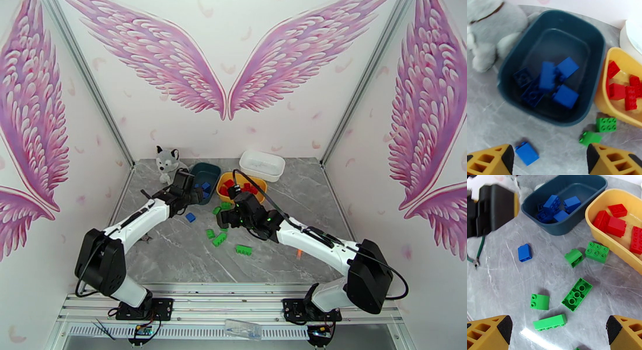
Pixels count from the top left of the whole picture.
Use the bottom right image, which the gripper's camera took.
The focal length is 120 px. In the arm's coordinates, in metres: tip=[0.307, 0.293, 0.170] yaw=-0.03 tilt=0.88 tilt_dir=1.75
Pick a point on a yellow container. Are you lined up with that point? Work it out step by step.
Yellow container: at (613, 249)
Where the gripper would land if lowered straight down: (578, 314)
Gap right in the image ≈ 0.084 m
Gap up in the image ≈ 0.127 m
Image right, in the arm's axes = (cos(yaw), sin(yaw)) = (cos(-0.03), sin(-0.03)) = (1.000, -0.030)
Image up, in the arm's axes = (-sin(yaw), cos(yaw)) = (0.030, 1.000)
Move = gap right × image right + gap up × image up = 0.084 × (1.000, -0.030) + 0.127 × (0.030, 1.000) = (0.088, 0.124) m
Target = tip + move = (0.307, 0.293) + (0.088, 0.124) = (0.395, 0.417) m
Distance to move = √(0.088² + 0.124²) = 0.152 m
Lined up (within 0.02 m)? 0.152 ≥ 0.02, so no
